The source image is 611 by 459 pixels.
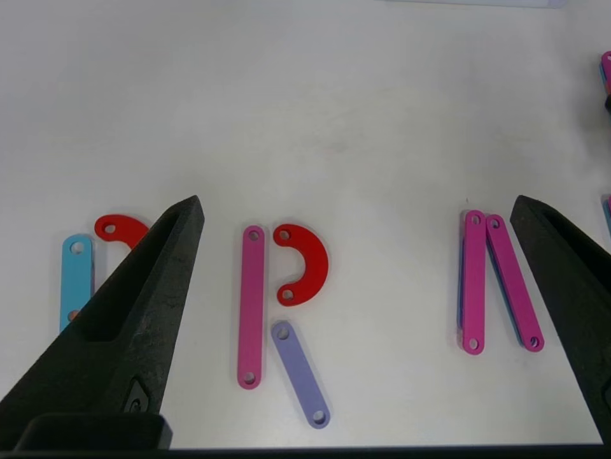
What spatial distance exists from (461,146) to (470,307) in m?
0.161

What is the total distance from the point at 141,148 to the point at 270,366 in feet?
0.694

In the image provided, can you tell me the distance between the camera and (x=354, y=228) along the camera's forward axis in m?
0.367

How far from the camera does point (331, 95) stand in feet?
1.299

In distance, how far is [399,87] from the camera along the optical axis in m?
0.410

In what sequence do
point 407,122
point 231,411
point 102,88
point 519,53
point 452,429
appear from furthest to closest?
point 519,53, point 407,122, point 102,88, point 452,429, point 231,411

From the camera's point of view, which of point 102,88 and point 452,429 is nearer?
point 452,429

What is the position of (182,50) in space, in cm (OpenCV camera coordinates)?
(-11.2, -16.5, 38.3)

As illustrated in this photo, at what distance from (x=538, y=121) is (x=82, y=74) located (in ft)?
1.474

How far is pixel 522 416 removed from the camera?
0.350m

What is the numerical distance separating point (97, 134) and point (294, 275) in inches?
8.05

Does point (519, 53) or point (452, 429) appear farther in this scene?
point (519, 53)

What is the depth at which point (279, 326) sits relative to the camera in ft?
1.097

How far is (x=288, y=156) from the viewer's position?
37.4cm

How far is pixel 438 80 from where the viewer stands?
1.377 ft

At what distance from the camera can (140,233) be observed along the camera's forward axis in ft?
1.082

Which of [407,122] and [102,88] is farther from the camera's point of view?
[407,122]

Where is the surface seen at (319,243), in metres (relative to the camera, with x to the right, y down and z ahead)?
(0.012, 0.012, 0.353)

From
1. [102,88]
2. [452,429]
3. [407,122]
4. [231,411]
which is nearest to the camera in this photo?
[231,411]

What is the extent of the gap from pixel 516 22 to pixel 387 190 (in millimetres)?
274

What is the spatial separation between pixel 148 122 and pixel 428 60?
0.286 m

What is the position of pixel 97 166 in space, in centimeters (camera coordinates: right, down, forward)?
(-17.1, -5.2, 34.6)

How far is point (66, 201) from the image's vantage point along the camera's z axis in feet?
1.104
